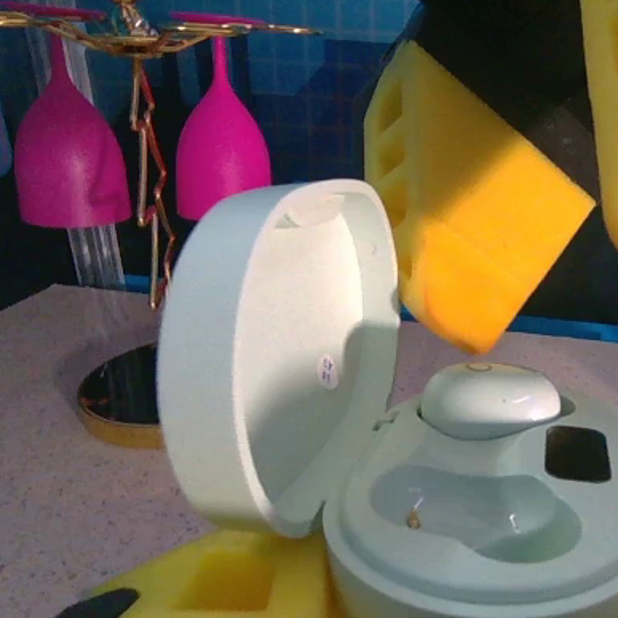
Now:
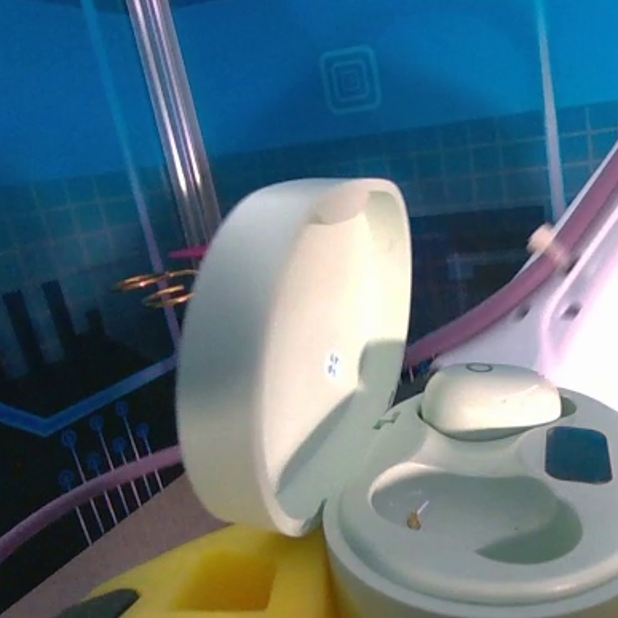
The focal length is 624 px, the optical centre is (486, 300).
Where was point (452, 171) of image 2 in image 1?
out of view
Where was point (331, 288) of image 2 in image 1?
moved
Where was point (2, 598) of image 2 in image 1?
out of view
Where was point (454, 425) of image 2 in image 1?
moved
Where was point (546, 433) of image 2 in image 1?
moved
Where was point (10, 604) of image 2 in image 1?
out of view
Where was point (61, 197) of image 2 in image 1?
out of view
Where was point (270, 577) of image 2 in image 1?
on the gripper
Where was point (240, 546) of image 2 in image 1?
on the gripper
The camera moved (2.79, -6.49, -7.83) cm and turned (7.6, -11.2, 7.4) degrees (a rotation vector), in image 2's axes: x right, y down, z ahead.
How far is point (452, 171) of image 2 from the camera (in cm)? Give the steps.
Match in image 1: out of view, so can't triangulate
Depth: about 77.7 cm
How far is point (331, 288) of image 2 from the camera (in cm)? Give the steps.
Match in image 1: it moved, so can't triangulate
Depth: about 8.6 cm
